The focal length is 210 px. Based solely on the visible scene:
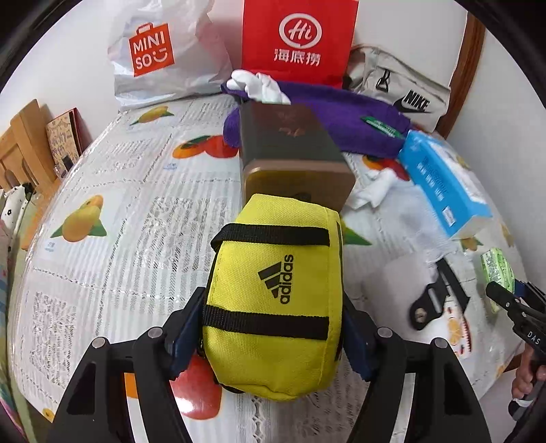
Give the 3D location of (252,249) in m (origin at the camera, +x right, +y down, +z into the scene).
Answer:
(-0.009, 0.006, 0.101)

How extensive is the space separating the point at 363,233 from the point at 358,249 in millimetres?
21

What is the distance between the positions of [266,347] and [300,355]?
15mm

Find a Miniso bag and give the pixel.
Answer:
(160,54)

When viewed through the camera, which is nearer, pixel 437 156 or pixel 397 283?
pixel 397 283

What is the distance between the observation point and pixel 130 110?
1.018ft

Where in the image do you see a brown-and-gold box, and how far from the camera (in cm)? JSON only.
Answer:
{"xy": [293, 153], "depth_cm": 13.5}

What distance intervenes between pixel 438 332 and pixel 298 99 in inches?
16.71

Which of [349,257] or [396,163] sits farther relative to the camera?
[396,163]

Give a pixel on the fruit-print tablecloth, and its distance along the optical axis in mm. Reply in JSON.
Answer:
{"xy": [137, 191], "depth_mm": 185}

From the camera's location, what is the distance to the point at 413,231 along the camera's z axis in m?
0.192

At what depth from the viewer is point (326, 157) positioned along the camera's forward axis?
137 mm

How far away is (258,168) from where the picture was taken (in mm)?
126

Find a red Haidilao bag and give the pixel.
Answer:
(300, 37)

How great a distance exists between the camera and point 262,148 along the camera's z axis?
13.7cm

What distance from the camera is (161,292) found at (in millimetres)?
134

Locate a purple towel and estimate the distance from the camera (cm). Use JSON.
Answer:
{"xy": [348, 119], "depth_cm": 32.6}

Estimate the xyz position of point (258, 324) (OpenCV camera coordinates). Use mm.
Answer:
(-5, 38, 85)

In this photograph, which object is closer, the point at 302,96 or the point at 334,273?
the point at 334,273

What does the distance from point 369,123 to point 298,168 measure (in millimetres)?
310

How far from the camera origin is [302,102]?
34.0 cm

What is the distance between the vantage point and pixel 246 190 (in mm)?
136
